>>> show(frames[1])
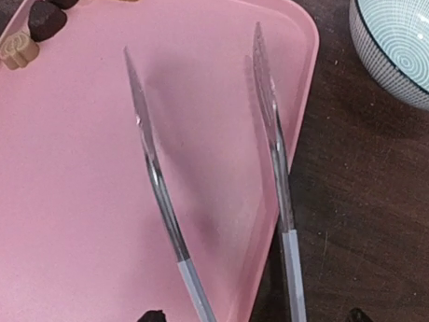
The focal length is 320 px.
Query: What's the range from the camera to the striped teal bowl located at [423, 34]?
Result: 182 mm
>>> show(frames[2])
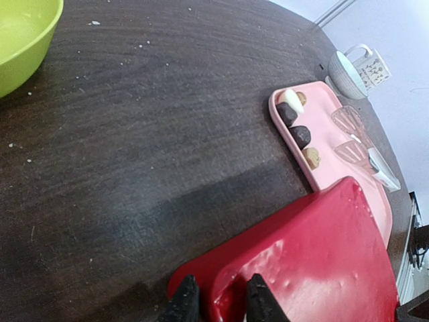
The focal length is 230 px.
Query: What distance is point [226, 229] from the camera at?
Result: 169 mm
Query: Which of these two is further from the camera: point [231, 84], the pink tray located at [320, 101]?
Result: the pink tray located at [320, 101]
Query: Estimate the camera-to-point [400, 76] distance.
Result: 541 mm
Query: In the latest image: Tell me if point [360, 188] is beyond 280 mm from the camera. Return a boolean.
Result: false
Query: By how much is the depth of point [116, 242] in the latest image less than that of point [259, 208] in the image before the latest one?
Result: 48 mm
